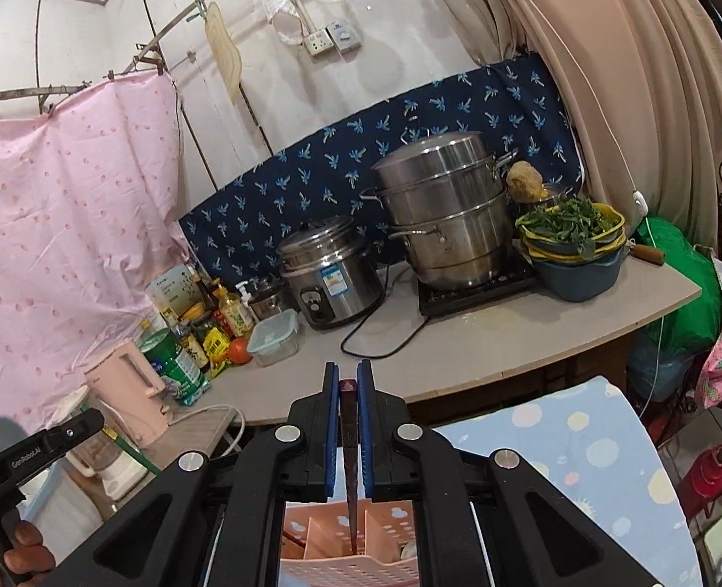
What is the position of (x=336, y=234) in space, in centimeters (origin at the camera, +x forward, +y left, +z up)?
(78.3, 6.1, 15.1)

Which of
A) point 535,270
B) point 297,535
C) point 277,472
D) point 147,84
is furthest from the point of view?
point 147,84

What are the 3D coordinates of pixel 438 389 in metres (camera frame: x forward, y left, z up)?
(0.501, -0.132, -0.161)

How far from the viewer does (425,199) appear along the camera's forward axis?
1.938 ft

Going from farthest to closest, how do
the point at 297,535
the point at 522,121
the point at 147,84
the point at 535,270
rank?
the point at 147,84, the point at 522,121, the point at 535,270, the point at 297,535

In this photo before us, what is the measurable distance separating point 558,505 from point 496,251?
2.141 feet

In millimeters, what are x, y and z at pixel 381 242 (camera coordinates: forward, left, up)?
(1065, -70, 175)

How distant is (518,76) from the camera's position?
68.8 centimetres

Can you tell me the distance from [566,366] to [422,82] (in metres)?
0.960

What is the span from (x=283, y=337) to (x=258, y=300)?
305mm

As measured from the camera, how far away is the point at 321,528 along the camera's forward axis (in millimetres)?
265

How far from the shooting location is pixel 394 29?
79.4 centimetres

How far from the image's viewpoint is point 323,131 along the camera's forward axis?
0.882 meters

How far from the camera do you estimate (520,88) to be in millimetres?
692

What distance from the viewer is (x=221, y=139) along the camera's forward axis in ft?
3.390

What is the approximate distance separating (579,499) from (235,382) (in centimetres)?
82.3

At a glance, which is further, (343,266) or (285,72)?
(285,72)

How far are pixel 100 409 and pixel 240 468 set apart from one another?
0.739 m

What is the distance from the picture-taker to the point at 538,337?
19.61 inches

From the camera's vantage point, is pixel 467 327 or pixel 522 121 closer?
pixel 467 327

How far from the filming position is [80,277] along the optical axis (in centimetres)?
63.3

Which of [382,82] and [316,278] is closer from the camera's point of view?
[316,278]

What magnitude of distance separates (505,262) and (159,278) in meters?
1.124
